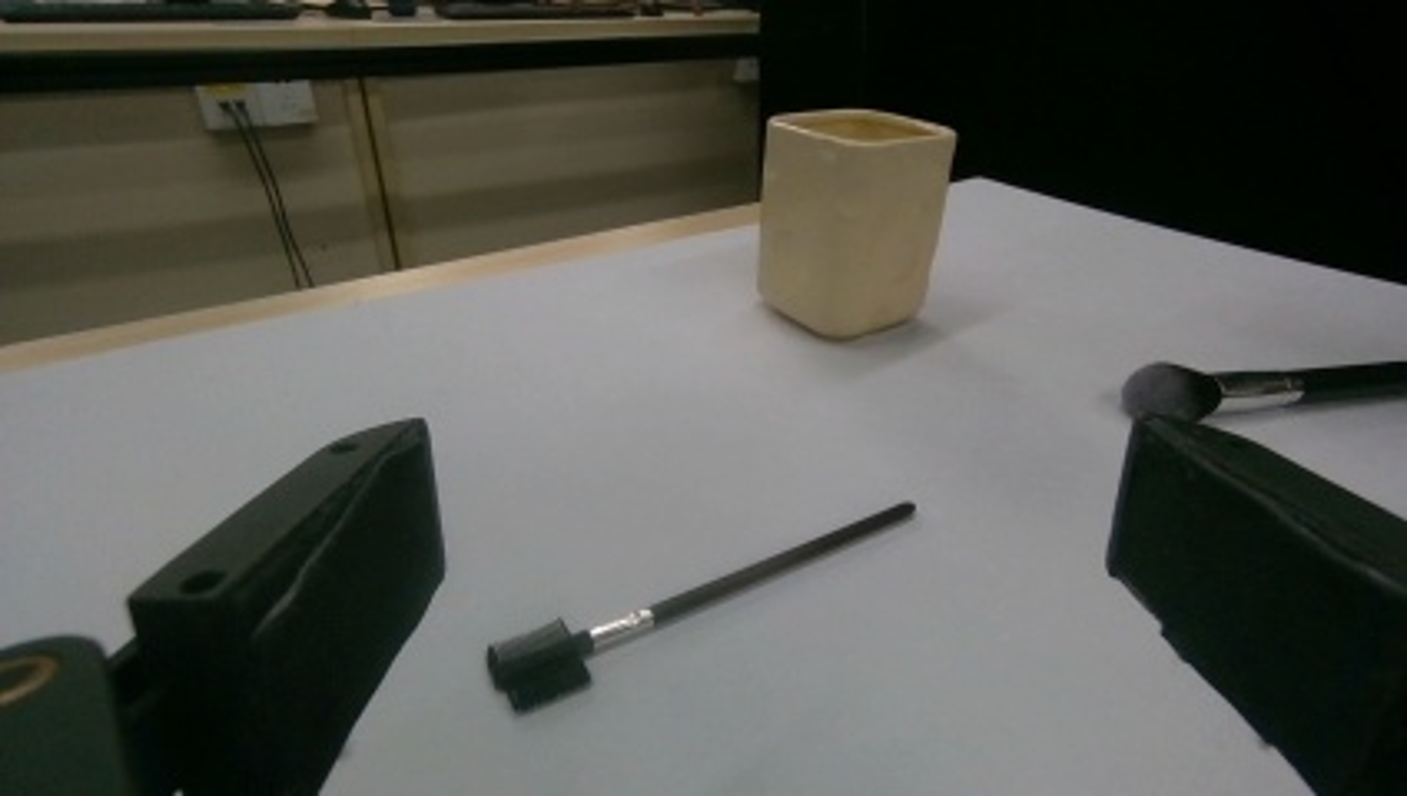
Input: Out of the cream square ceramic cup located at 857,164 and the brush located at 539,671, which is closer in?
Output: brush
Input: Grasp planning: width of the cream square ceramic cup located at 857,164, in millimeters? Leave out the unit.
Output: 95
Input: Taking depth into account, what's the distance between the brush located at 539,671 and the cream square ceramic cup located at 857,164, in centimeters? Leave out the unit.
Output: 26.7
